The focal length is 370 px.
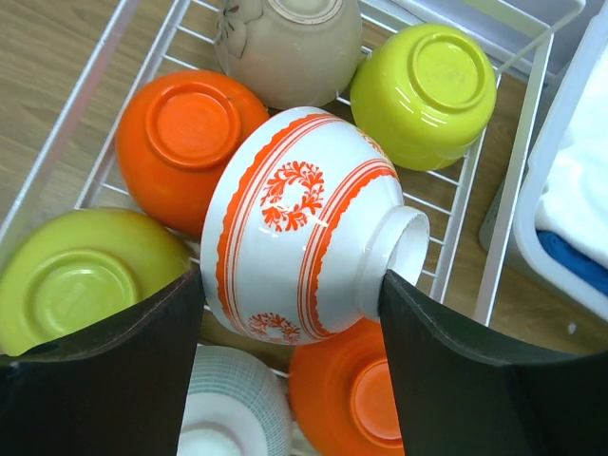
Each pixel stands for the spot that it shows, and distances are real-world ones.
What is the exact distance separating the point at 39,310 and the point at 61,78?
215mm

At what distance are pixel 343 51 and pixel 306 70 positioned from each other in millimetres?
30

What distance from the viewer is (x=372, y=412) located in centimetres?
20.2

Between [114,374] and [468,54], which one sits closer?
[114,374]

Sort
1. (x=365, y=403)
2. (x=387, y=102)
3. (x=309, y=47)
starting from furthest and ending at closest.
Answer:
(x=387, y=102)
(x=309, y=47)
(x=365, y=403)

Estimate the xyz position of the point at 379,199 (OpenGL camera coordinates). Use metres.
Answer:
(0.028, 0.012, -0.142)

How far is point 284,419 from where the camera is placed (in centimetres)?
22.5

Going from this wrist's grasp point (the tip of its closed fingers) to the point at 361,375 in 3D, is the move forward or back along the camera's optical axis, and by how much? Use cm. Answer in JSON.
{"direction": "forward", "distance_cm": 5.5}

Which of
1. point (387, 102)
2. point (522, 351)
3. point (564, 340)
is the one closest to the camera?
point (522, 351)

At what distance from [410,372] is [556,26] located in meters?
0.275

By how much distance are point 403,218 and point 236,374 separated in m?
0.145

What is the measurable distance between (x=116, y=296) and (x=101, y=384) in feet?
0.414

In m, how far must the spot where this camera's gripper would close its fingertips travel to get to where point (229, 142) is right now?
0.101

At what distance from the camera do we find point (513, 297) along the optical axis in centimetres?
34.6

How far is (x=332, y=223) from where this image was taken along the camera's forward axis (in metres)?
0.132

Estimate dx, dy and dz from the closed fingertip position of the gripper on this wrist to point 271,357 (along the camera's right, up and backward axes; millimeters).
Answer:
(-22, -82, -149)

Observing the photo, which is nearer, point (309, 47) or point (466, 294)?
point (309, 47)

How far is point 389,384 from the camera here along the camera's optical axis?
0.206m

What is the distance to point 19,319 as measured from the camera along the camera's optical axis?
0.575 feet

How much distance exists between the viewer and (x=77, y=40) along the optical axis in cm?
30.6

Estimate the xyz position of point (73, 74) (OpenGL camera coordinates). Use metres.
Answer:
(-0.191, 0.127, -0.302)

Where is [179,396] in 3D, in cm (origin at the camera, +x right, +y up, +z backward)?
(-4.0, -5.2, -11.6)

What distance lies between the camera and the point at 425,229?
6.42 inches

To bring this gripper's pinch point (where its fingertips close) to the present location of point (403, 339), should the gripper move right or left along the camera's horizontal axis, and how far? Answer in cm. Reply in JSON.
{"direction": "right", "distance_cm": 3.5}

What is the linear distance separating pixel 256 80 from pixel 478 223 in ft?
0.780

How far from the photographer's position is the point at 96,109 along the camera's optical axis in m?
0.301
